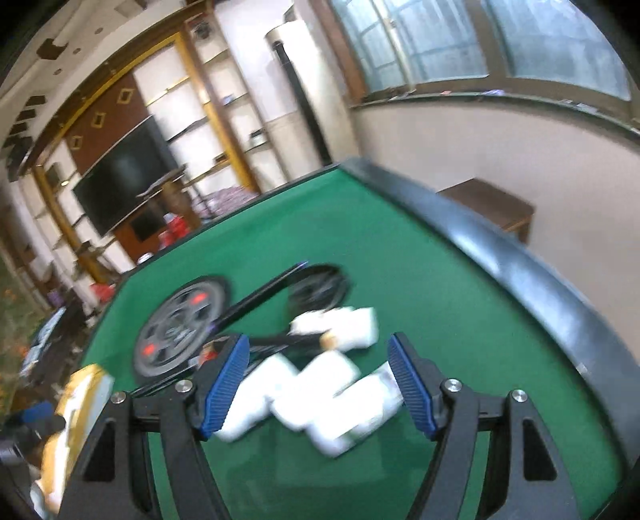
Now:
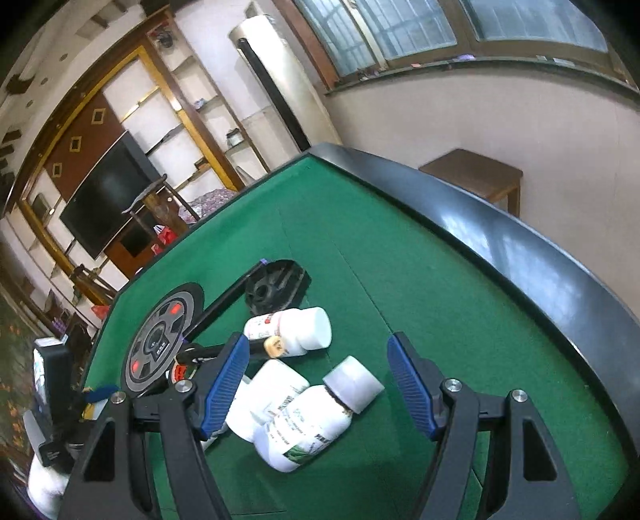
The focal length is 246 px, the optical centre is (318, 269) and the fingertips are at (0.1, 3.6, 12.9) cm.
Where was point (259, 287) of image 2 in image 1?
[304, 286]
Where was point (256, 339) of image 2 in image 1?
[307, 334]
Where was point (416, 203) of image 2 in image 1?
[441, 225]
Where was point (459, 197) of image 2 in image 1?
[479, 225]
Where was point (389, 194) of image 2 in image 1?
[417, 215]
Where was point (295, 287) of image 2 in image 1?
[339, 291]
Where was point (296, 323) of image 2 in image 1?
[347, 321]
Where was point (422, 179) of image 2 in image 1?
[446, 203]
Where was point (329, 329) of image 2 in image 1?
[373, 329]
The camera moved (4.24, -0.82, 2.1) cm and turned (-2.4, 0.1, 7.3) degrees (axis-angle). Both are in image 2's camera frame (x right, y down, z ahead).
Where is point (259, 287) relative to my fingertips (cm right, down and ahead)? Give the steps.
Same point in image 1: (304, 286)
Lens distortion: small
Without the rotation = (304, 286) rotated by (2.4, -0.1, -7.3) degrees = (305, 277)
Shift in x = 305 − 259 = 46 px
Pixels from centre = 305 − 318 = -13 px
Depth = (focal length × move right − pixels from centre × move ahead) / shift = (246 × 4.24 − (-13) × 2.1) / 46 = (1043.04 − (-27.3)) / 46 = 1070.34 / 46 = 23.3 cm
Right of the camera ≈ -5.8 cm
Down from the camera ≈ 1.8 cm
From the fingertips = (right, down, depth) − fingertips = (-5.8, 1.8, 23.3) − (0.1, 3.6, 12.9) = (-5.9, -1.8, 10.4) cm
Between the fingers? no
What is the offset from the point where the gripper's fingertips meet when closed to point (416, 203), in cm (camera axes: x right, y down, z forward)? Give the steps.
Same point in image 1: (441, 225)
Lens distortion: too large to triangulate
Depth ≈ 24.1 cm
Right of the camera ≈ 10.4 cm
Down from the camera ≈ -7.1 cm
From the fingertips = (right, down, depth) − fingertips = (10.4, -7.1, 24.1) − (0.1, 3.6, 12.9) = (10.3, -10.7, 11.2) cm
Between the fingers? no
